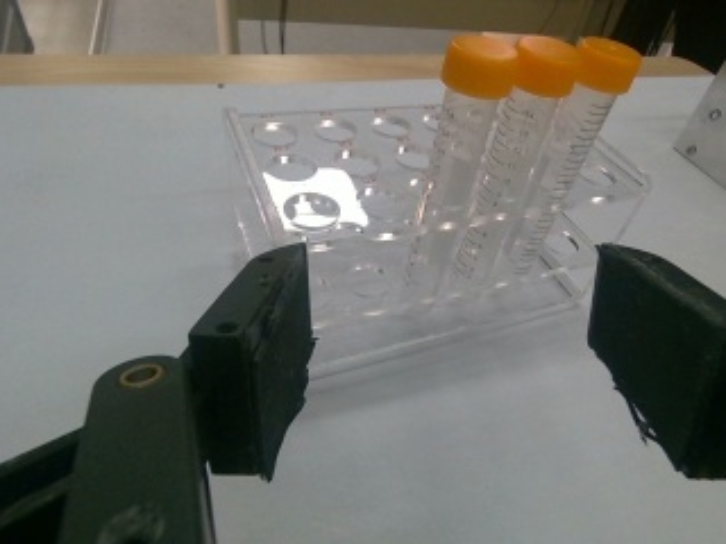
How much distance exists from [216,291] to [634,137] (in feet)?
1.145

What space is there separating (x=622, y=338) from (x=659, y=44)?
1.649 meters

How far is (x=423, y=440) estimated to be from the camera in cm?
17.9

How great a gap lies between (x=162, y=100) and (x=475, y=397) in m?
0.278

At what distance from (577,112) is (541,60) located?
30 millimetres

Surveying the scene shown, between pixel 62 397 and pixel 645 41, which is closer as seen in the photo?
pixel 62 397

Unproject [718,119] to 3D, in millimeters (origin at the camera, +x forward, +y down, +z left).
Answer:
(338, -112, -260)

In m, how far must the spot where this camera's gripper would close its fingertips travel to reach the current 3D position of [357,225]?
0.054

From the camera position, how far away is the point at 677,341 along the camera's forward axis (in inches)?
2.95

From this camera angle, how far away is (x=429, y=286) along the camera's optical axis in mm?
197

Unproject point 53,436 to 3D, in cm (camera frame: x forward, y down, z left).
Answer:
(16.8, 5.4, 10.1)

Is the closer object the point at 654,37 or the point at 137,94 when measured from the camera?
the point at 137,94

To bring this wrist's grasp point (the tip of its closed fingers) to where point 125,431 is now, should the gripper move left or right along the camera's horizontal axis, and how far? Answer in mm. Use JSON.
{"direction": "left", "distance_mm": 47}

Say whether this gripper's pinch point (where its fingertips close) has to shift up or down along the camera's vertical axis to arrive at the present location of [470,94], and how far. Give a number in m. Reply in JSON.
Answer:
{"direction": "up", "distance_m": 0.056}

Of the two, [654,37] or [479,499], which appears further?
[654,37]

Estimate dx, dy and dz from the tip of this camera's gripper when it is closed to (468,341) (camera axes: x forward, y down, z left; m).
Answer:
(0.104, 0.024, -0.028)

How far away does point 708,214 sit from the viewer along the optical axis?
1.028 feet

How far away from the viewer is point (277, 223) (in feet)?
0.494

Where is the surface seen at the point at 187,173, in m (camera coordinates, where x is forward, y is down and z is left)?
(0.280, -0.055, 0.097)

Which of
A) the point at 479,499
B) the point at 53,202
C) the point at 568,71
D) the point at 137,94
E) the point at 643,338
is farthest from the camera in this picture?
the point at 137,94

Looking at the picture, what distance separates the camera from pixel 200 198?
0.870ft

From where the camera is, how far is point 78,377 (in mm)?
184

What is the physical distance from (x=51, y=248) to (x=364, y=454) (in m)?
0.168

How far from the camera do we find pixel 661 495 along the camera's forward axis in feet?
0.564

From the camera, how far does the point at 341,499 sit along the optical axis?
0.531 ft

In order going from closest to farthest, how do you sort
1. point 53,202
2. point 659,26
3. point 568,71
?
point 568,71
point 53,202
point 659,26

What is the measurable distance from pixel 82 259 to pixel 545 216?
0.655 feet
